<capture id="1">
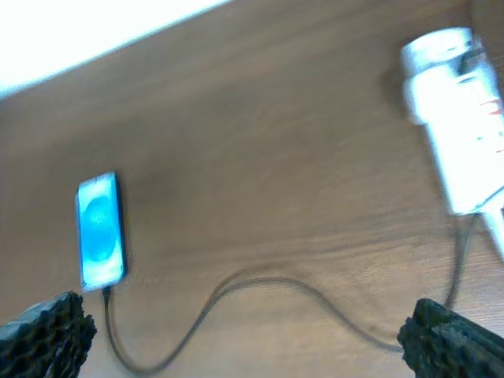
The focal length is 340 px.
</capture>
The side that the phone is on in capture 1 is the left.
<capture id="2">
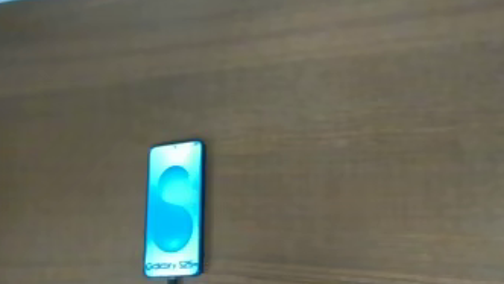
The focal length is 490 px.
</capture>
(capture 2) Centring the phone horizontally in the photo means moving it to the right.
